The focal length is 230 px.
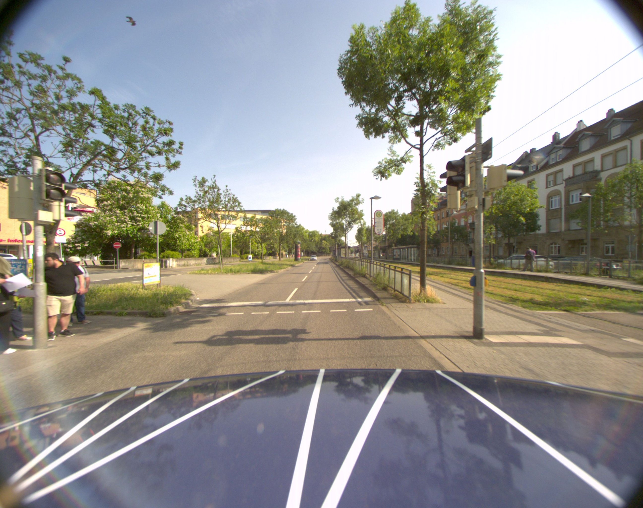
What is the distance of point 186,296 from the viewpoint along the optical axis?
340 inches

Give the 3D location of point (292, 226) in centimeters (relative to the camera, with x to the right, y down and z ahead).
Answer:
(-575, -569, 4244)

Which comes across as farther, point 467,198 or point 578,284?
point 578,284

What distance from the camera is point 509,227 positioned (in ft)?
95.0

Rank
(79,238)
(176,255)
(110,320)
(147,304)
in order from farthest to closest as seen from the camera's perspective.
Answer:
(176,255)
(79,238)
(147,304)
(110,320)

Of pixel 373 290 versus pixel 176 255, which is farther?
pixel 176 255

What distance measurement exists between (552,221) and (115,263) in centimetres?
5893

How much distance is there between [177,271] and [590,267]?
28.4 metres

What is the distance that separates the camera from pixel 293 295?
9400mm

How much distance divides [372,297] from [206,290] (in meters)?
8.08

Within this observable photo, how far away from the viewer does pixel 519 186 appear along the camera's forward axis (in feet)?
56.8

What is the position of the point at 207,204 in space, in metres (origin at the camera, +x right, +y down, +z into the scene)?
(-9.77, -4.45, 19.14)

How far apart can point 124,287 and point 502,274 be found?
21530 mm

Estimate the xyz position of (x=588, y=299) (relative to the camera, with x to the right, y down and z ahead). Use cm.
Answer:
(966, 155, 819)

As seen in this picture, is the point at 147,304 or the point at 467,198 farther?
the point at 147,304

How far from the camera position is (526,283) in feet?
40.8

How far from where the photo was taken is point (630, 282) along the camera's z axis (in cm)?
1031

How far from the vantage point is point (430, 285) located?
10318 millimetres

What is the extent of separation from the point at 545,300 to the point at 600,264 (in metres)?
7.89

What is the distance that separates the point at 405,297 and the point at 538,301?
5.15 meters

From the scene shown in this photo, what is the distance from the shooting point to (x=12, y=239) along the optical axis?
33.8 m

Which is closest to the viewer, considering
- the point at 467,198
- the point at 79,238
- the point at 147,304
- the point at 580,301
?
the point at 467,198

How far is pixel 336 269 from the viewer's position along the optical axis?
24.1m
